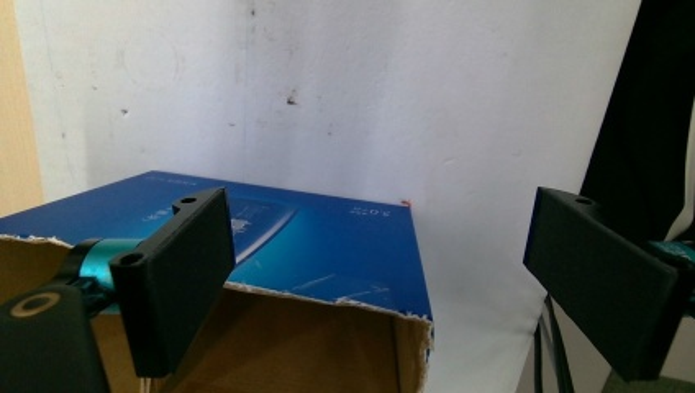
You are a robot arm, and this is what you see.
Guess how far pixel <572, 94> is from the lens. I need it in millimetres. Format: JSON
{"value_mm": 283}
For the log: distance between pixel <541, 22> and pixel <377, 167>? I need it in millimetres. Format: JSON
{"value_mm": 169}
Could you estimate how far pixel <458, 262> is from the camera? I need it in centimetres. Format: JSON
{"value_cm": 33.4}
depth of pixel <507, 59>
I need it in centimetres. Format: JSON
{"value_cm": 28.0}
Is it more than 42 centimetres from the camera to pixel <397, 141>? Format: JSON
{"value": false}
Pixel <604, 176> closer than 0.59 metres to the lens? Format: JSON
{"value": true}
